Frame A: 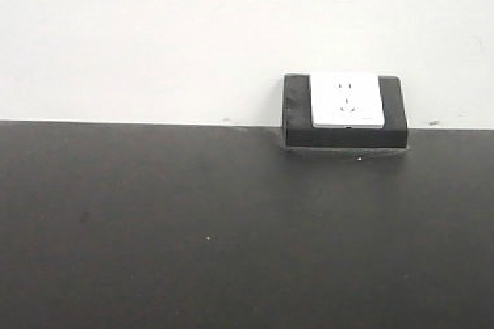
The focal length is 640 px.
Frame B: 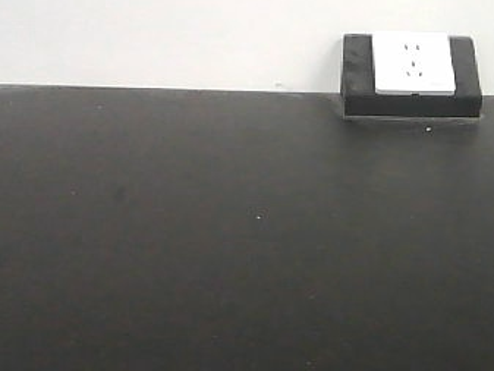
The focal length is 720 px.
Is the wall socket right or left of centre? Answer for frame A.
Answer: right
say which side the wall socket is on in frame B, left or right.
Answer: right
